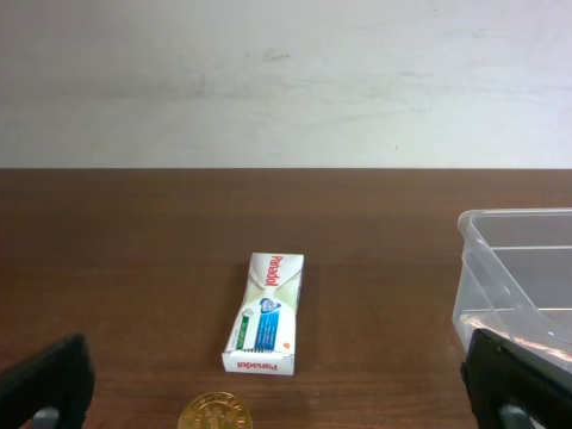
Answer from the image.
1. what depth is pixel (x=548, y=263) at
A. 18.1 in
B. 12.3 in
B
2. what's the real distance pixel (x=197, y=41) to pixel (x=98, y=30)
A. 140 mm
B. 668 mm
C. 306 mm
A
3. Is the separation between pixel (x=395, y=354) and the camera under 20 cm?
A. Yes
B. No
B
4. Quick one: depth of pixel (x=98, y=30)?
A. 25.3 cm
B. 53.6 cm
B
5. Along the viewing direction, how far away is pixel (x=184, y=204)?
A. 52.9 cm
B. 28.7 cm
A
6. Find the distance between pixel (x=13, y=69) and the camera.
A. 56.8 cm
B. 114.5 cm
A
